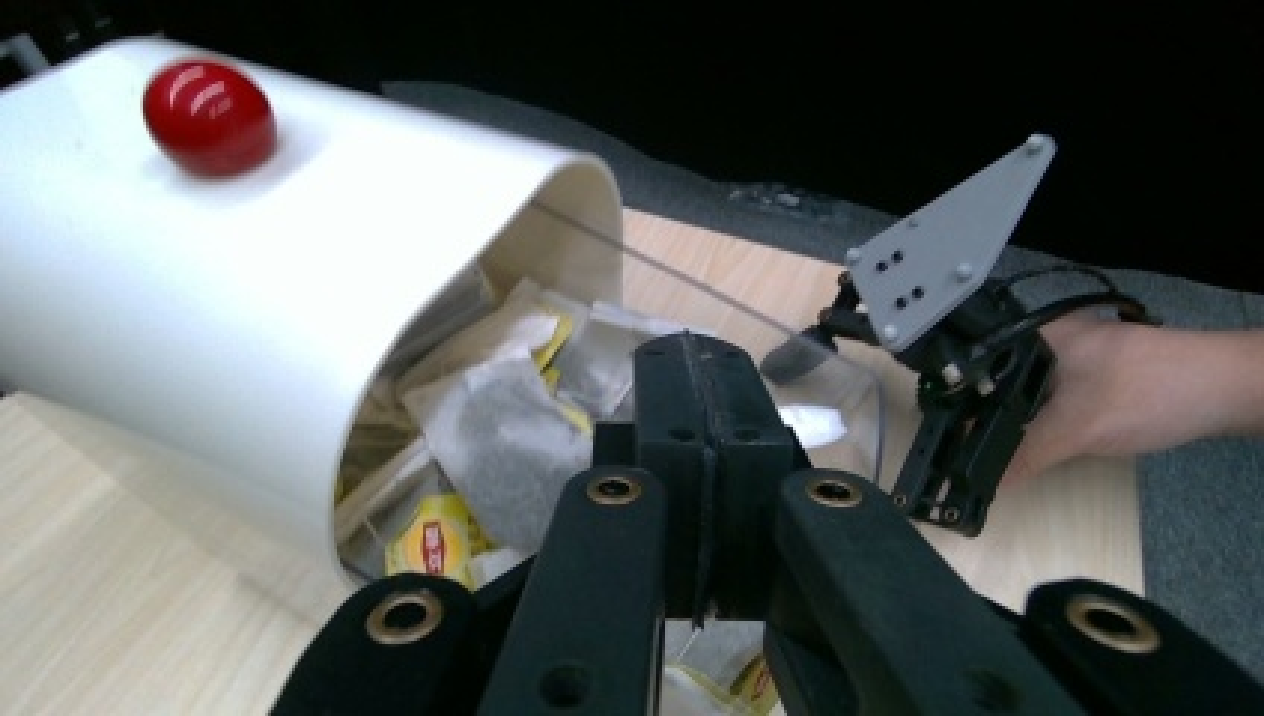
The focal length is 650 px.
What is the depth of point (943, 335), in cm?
25.6
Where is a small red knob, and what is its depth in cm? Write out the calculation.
Pixel: (207, 111)
Edges: (210, 61), (210, 174)
Size in pixels = 174 - 61 = 113 px
Actual size ~ 2.5 cm
Distance from the camera = focal length * actual size / size in pixels = 650 * 2.5 / 113 = 14.4 cm
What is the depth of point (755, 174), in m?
1.354
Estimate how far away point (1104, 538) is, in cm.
32.0
